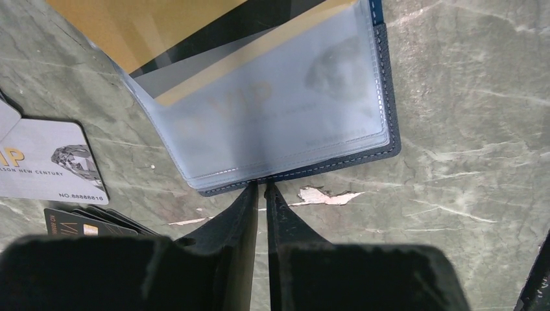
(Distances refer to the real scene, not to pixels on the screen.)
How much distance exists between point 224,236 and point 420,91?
3.84 inches

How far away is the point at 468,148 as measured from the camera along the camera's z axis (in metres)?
0.131

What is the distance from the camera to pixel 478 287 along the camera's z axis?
0.655ft

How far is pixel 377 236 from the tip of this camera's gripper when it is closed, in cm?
7.9

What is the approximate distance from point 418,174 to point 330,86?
70mm

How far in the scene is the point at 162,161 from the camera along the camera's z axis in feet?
0.470

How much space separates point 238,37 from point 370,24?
47 millimetres

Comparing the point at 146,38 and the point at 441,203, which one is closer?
the point at 146,38

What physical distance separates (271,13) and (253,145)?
0.179 feet

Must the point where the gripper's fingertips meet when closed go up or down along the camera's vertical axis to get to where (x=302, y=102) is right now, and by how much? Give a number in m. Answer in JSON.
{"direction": "up", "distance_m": 0.040}

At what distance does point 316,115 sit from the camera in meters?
0.117

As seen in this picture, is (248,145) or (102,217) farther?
(102,217)

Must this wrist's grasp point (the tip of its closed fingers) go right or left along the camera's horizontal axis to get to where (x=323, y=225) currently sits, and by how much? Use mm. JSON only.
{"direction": "right", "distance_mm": 35}

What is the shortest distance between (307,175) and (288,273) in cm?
10.8

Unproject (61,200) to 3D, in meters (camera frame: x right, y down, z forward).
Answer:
(-0.124, 0.025, 0.161)

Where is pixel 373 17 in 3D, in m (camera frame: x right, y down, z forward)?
(0.035, -0.050, 0.099)

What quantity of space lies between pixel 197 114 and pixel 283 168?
0.150 feet

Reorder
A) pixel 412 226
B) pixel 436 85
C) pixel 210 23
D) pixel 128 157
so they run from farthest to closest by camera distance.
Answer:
pixel 412 226
pixel 128 157
pixel 436 85
pixel 210 23

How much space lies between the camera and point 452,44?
105 mm

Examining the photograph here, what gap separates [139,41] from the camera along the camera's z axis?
3.77 inches

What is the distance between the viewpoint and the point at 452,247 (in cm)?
17.4

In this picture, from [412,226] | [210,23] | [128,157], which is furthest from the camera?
[412,226]

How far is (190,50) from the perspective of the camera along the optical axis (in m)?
0.100

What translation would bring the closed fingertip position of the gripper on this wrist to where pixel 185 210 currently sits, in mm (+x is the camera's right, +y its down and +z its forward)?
(-46, 14, 15)

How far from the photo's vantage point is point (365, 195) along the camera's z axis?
0.151 meters

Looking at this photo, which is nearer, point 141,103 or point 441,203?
point 141,103

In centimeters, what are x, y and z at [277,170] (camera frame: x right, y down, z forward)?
(0.1, 0.6, 13.5)
